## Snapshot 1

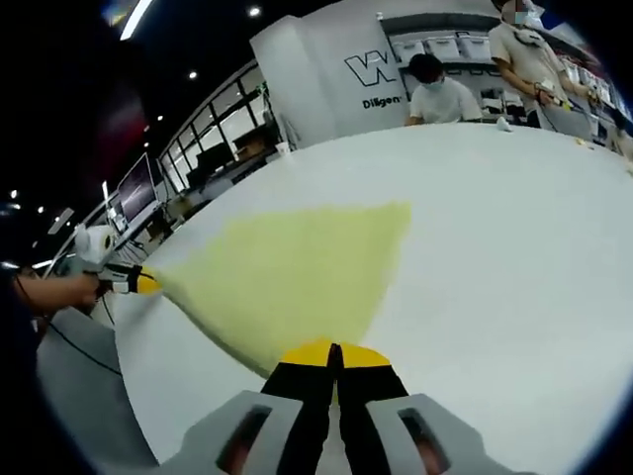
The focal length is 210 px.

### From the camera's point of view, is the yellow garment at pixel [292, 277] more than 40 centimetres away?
Nope

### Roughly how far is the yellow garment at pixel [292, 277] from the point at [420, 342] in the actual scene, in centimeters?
~13.8 centimetres

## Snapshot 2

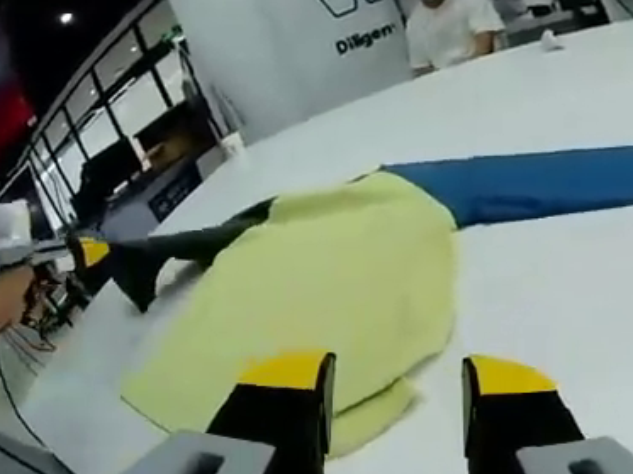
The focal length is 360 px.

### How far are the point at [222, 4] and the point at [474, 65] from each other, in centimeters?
~231.1 centimetres

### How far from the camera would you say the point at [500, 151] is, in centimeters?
~41.1 centimetres

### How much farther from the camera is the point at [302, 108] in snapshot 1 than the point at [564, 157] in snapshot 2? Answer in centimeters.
194.5 centimetres

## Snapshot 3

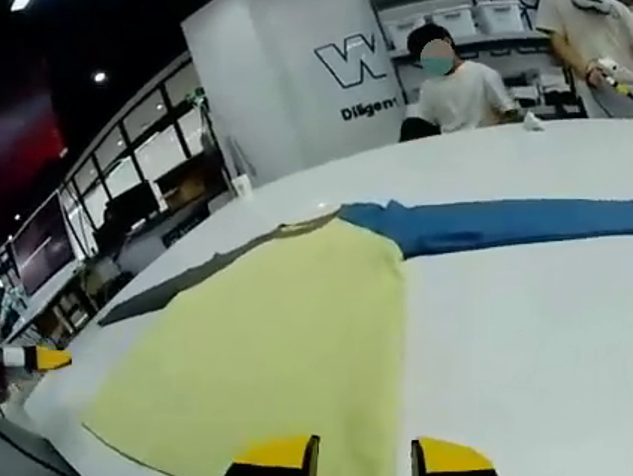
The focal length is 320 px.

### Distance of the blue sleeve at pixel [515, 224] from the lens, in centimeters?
~29.8 centimetres

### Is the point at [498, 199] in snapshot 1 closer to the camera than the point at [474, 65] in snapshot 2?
Yep

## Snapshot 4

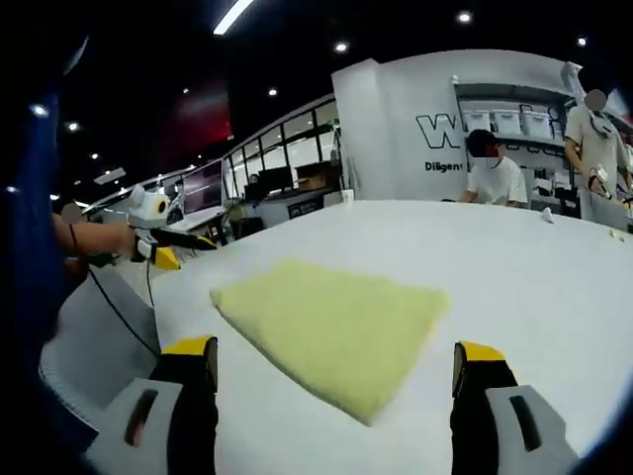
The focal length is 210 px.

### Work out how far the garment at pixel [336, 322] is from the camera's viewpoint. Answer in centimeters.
~27.9 centimetres

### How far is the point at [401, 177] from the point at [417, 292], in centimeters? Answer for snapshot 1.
~25.2 centimetres

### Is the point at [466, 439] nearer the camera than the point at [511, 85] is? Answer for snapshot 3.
Yep

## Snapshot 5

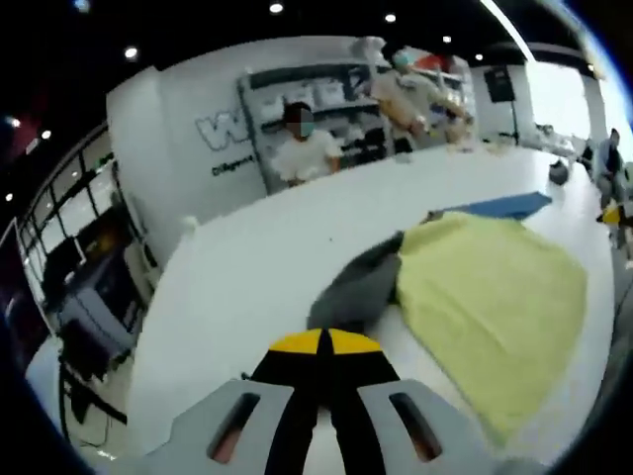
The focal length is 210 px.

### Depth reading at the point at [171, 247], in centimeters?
~202.9 centimetres

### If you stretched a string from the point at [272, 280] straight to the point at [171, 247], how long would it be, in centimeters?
~232.0 centimetres

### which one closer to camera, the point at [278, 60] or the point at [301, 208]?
The point at [301, 208]

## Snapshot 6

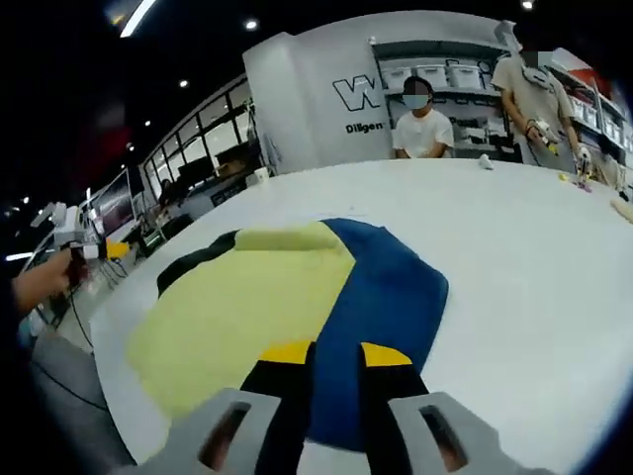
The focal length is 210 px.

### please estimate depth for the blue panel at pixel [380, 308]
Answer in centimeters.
~20.8 centimetres

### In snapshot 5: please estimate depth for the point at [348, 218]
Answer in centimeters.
~62.8 centimetres

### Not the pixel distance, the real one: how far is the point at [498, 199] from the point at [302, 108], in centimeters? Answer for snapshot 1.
~278.7 centimetres

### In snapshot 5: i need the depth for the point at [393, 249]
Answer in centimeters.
~37.5 centimetres

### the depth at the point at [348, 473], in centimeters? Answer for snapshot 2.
~18.5 centimetres

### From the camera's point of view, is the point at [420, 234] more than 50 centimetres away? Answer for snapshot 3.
Nope

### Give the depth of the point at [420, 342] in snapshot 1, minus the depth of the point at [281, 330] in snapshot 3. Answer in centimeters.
-16.7 centimetres

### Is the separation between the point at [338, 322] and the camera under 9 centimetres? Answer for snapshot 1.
Nope

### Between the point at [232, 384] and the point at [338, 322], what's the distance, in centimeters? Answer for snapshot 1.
~9.9 centimetres

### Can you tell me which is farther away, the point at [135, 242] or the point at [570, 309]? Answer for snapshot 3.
The point at [135, 242]

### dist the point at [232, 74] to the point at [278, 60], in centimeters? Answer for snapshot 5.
~61.8 centimetres

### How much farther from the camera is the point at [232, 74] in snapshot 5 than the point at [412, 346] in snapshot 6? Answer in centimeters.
161.2 centimetres

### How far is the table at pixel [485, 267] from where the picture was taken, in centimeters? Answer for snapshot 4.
~33.3 centimetres

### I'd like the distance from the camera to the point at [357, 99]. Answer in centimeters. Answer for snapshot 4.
~236.3 centimetres

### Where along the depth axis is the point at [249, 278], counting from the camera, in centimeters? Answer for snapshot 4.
~45.4 centimetres

